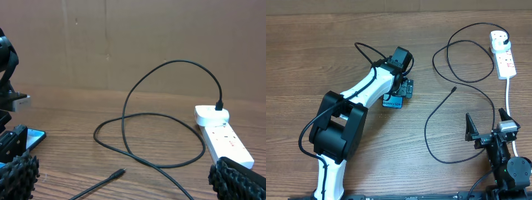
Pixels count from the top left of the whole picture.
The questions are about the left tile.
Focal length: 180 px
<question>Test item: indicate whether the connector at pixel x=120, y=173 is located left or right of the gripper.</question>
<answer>For the connector at pixel x=120, y=173, it's left.</answer>
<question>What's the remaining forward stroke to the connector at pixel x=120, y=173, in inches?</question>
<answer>Looks like 6.1 in.</answer>
